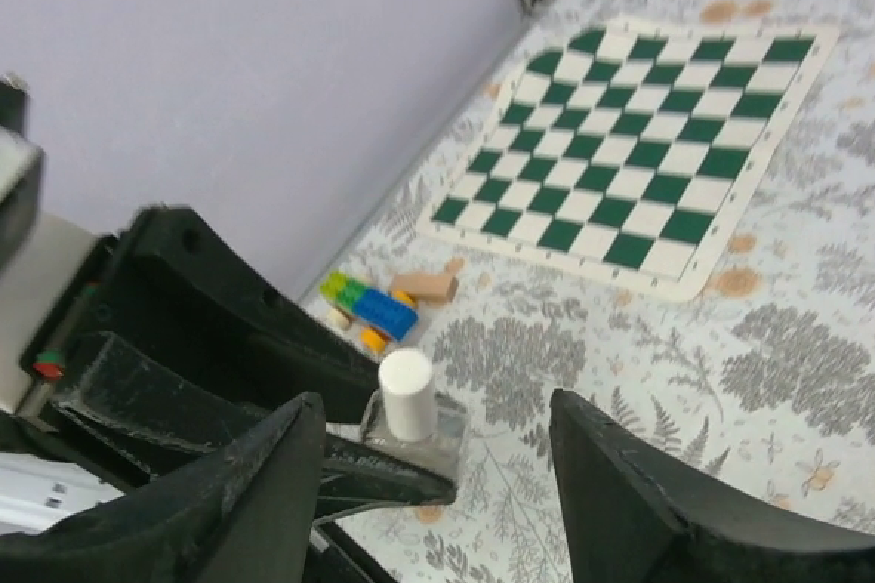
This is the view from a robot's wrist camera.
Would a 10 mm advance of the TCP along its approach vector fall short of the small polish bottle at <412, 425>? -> yes
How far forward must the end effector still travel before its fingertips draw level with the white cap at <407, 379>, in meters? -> 0.023
